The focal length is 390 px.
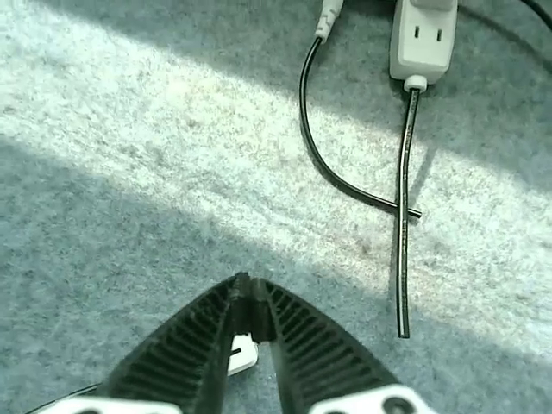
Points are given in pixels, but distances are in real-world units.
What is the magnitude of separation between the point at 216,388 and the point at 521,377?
185 mm

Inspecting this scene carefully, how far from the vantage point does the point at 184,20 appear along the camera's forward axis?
20.0 centimetres

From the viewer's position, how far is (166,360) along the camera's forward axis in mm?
85

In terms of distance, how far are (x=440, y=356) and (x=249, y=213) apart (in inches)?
4.82

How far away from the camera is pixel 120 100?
19.7 cm

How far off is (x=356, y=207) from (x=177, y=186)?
0.092 metres

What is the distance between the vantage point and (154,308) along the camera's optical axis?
19.4cm

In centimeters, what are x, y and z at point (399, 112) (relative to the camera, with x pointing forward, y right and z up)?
(20.5, 5.9, 5.0)

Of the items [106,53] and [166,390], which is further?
[106,53]

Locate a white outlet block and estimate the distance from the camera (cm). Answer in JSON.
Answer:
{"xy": [422, 34], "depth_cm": 19.1}

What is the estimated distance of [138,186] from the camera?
19.6 centimetres

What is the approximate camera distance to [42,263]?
0.628 ft

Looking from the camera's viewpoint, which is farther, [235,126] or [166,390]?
[235,126]

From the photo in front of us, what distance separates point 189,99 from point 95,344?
0.130m

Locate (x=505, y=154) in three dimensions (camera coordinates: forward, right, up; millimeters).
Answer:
(205, 115, 28)

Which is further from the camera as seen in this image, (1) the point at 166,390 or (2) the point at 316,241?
(2) the point at 316,241

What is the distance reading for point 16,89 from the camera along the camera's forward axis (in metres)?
0.193

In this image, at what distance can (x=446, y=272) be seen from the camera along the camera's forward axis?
0.202 meters
